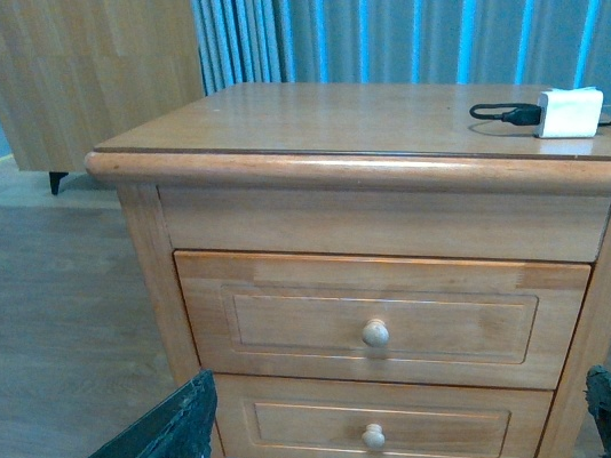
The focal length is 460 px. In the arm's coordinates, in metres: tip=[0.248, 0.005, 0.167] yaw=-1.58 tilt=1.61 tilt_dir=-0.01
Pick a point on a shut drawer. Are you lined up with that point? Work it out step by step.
Shut drawer: pixel (380, 321)
Where the gripper would land if lowered straight down: below the picture
Error right in the picture ≈ 0.006 m
Error up in the picture ≈ 0.286 m
Picture right, in the arm's axes = (cos(yaw), sin(yaw)) = (cos(-1.58), sin(-1.58)) = (-0.009, -1.000)
Picture up, in the arm's axes = (-sin(yaw), cos(yaw)) = (1.000, -0.009)
Move = error right * picture right + error up * picture up = 0.006 * (-0.009, -1.000) + 0.286 * (1.000, -0.009) = (0.286, -0.009) m
Target = tip + move = (0.248, 0.005) + (0.286, -0.009) = (0.534, -0.004) m
Length of the move = sqrt(0.286^2 + (-0.009)^2) = 0.286 m
Lined up (within 0.02 m)? 0.286 >= 0.02, so no
